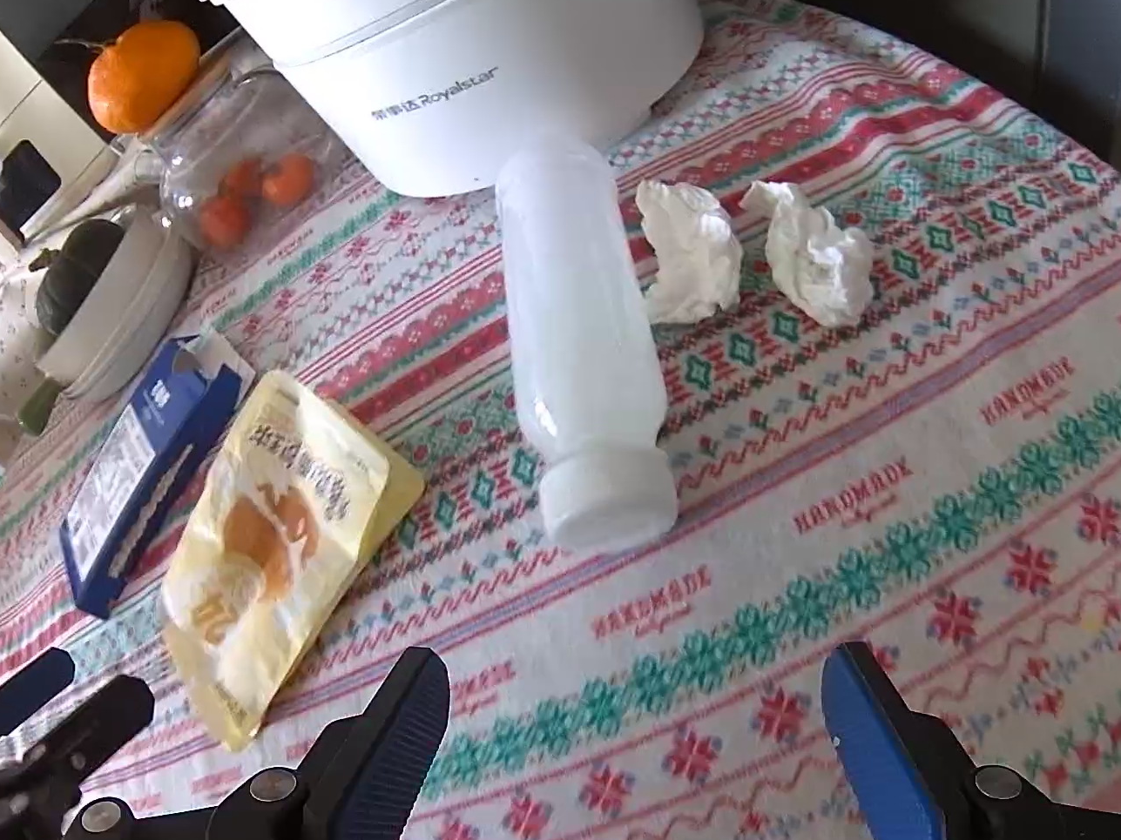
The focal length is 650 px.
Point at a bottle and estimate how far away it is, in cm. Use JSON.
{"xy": [584, 344], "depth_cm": 19.7}
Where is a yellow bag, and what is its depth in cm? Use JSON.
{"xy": [279, 535], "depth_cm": 24.9}
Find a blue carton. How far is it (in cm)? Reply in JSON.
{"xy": [139, 466], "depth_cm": 28.9}
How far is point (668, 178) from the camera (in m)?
0.276
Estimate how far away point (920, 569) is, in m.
0.178
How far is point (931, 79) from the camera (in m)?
0.263
